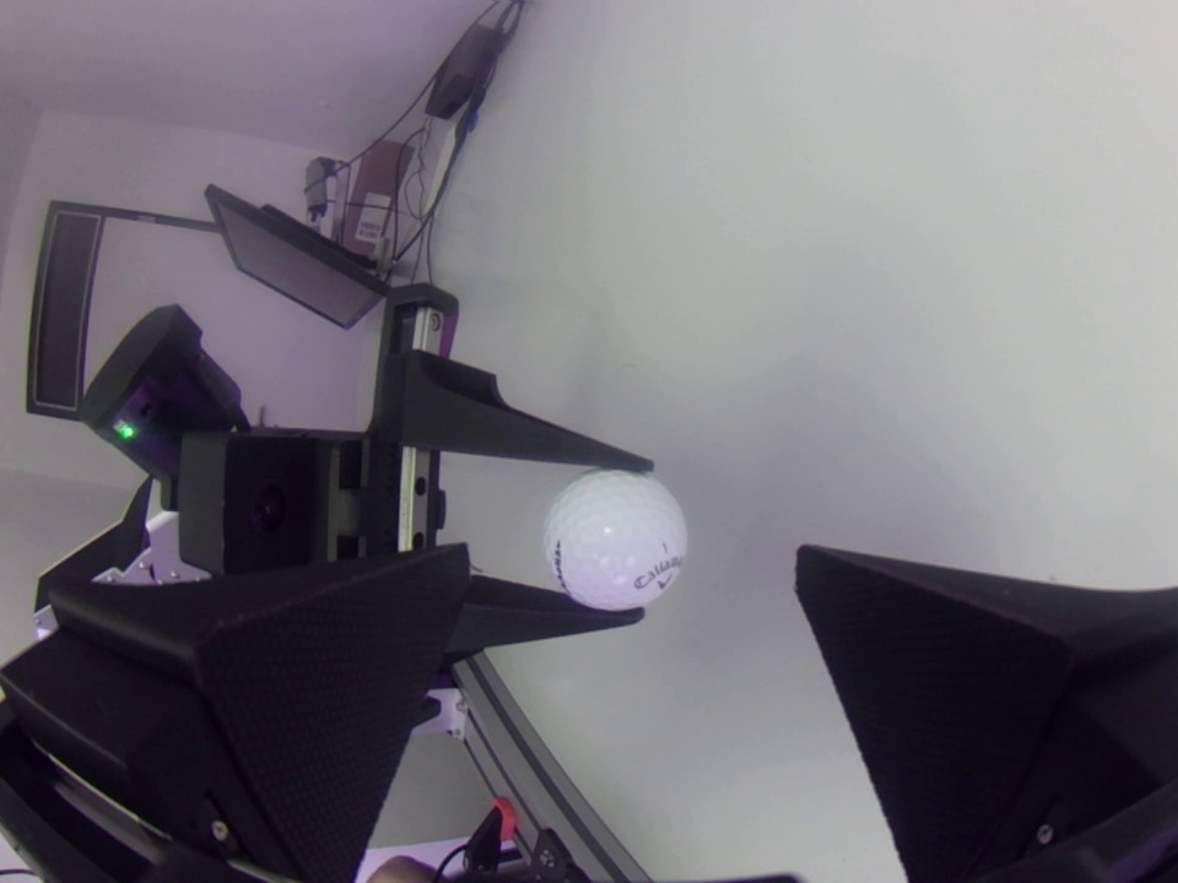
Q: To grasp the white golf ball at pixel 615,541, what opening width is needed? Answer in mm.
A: 40 mm
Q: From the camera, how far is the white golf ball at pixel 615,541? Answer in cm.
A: 14.7 cm
